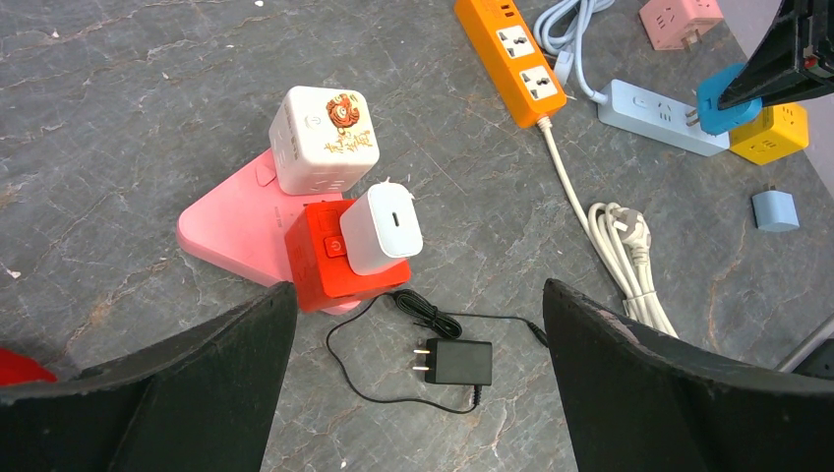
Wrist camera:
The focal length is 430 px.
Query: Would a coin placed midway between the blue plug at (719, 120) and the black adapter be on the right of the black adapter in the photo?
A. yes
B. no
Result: A
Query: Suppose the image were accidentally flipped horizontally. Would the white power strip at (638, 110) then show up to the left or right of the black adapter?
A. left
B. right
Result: A
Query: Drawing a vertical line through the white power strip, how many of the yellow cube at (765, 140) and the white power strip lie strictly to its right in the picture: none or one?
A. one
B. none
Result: A
